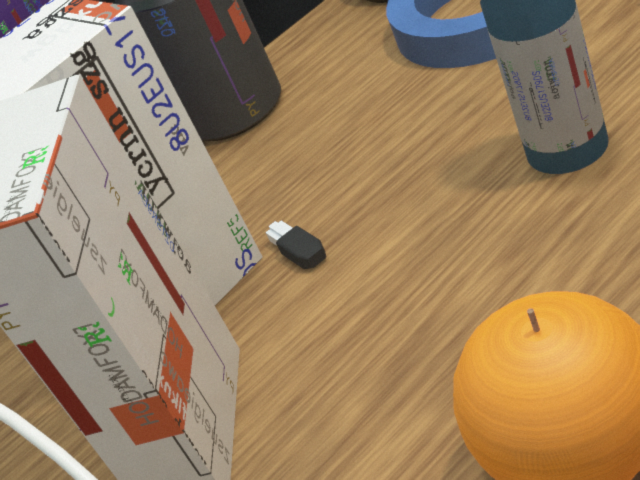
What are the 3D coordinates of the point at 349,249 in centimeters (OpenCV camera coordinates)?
(1.6, 0.5, 60.4)

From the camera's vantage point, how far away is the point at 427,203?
610 mm

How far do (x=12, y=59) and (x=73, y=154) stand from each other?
0.367 ft

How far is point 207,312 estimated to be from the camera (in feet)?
1.78

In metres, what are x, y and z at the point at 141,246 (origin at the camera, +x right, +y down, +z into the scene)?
(-0.078, 0.003, 0.483)

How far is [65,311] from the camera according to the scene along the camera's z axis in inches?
16.73

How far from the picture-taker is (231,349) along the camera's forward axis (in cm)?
56.1

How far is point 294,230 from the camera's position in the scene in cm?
61.5

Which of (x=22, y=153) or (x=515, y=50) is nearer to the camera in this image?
(x=22, y=153)

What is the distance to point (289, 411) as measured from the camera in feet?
1.74

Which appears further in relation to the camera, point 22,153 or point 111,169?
point 111,169

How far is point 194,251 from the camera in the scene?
58.9cm

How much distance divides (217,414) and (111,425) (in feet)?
0.21

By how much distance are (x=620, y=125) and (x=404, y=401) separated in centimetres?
20.7

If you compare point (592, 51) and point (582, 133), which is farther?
point (592, 51)

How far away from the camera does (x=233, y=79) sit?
0.71 metres

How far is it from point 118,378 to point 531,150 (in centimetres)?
26.2
